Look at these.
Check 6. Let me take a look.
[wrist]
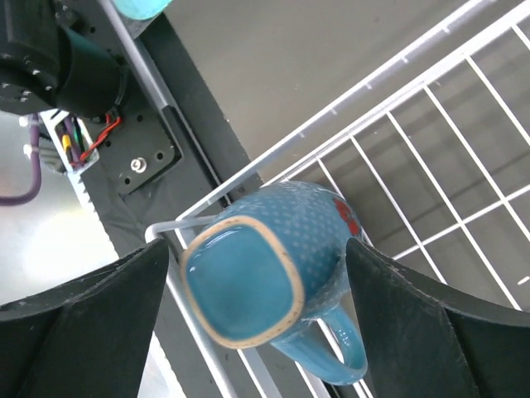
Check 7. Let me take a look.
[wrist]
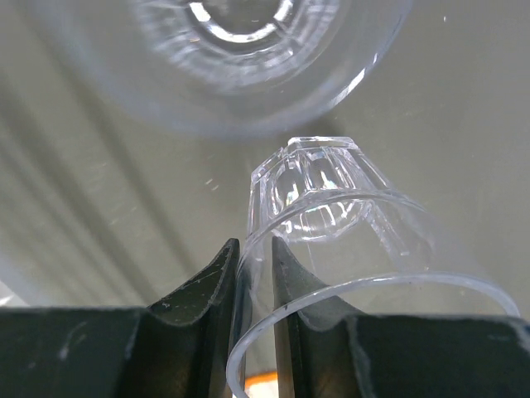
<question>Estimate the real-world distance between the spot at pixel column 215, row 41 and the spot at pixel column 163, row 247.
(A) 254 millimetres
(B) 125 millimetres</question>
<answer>B</answer>
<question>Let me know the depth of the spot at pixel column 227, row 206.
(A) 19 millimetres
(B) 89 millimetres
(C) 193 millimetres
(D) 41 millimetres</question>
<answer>C</answer>
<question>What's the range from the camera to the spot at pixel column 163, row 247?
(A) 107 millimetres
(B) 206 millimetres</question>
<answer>B</answer>
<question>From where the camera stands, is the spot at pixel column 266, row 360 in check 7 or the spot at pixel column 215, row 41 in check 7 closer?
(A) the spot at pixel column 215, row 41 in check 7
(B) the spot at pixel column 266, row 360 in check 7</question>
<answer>A</answer>
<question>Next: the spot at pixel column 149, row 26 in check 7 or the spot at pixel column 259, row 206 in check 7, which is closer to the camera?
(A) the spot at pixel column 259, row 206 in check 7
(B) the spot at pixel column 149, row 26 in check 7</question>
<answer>B</answer>
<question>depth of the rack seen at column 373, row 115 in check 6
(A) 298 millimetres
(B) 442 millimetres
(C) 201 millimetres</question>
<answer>C</answer>
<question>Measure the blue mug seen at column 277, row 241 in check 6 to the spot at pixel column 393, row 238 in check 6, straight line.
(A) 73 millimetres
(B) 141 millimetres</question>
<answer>B</answer>
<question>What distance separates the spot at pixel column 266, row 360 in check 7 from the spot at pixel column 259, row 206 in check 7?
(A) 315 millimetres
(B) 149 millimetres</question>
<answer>B</answer>
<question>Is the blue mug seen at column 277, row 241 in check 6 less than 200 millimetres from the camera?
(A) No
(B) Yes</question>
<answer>B</answer>
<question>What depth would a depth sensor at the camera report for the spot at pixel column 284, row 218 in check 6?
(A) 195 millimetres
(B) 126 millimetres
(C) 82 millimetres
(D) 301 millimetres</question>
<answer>B</answer>
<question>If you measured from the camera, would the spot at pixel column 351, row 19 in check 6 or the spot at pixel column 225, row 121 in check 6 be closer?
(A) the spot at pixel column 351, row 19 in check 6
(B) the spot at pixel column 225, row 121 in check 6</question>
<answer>A</answer>
